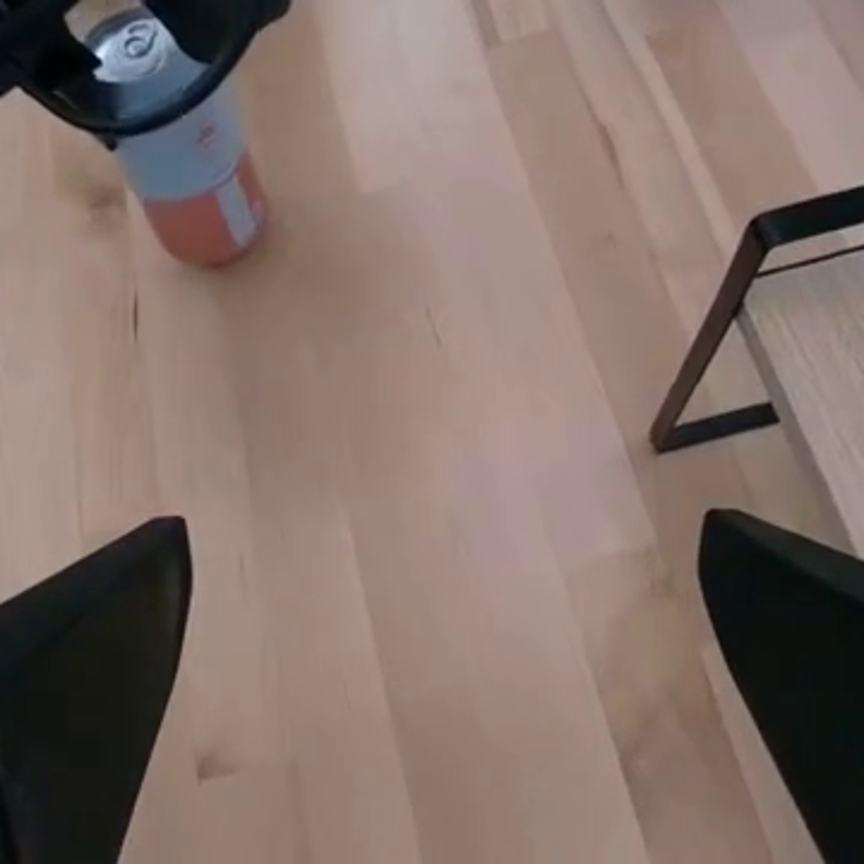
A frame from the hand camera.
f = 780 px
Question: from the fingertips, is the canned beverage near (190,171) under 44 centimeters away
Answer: yes

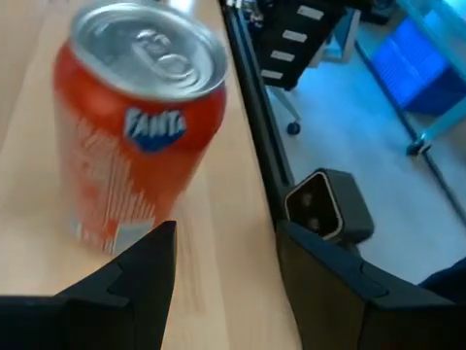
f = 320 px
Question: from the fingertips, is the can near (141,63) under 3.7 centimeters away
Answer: no

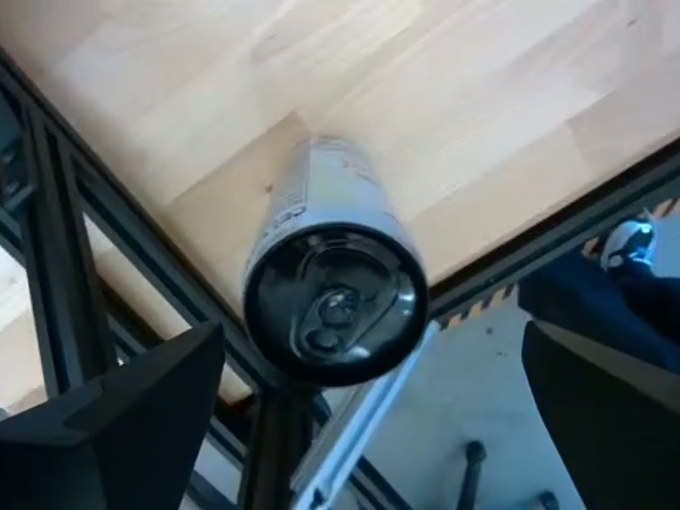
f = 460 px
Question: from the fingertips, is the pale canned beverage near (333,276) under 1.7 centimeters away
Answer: no

